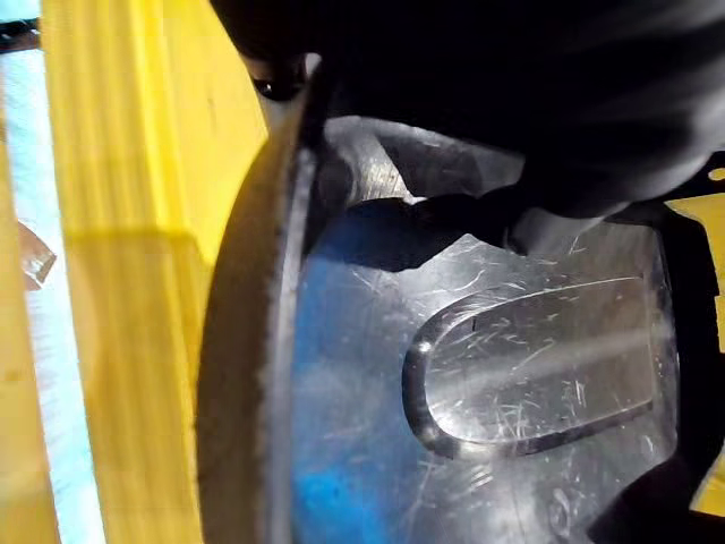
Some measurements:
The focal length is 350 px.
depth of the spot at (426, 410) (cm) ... 12.0
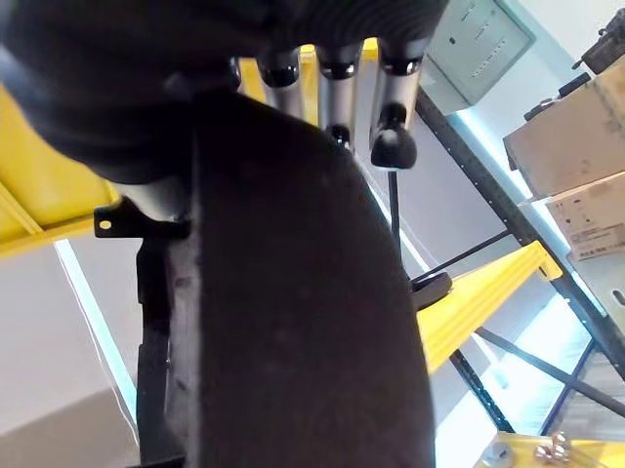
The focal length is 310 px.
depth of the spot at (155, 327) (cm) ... 17.4
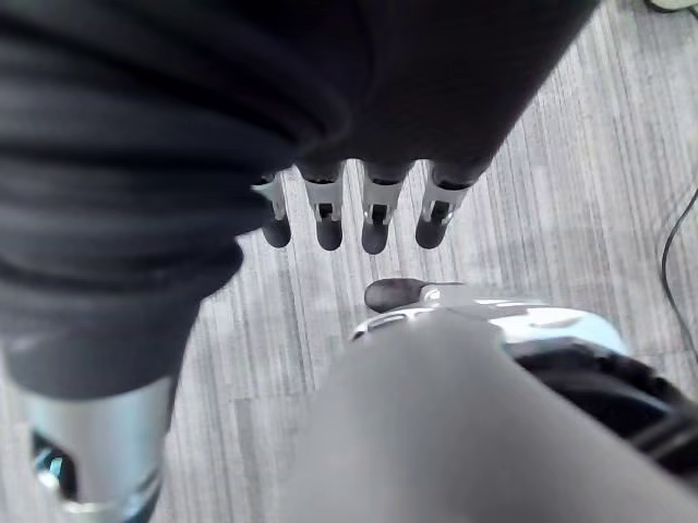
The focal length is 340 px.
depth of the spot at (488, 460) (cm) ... 9.2
